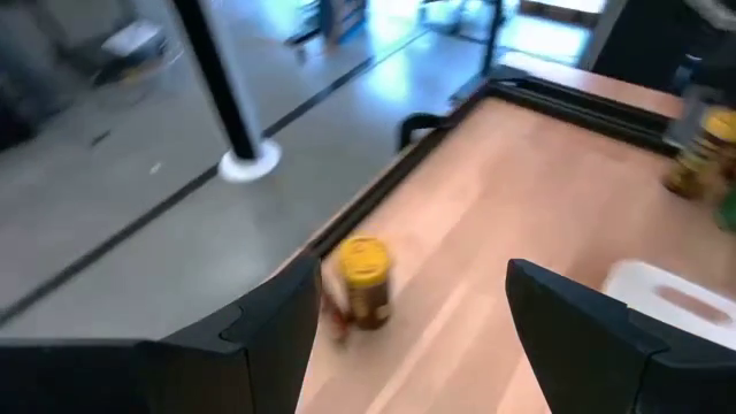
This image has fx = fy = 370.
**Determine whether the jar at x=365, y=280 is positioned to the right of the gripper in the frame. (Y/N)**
N.

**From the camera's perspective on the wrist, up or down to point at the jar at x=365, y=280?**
Down.

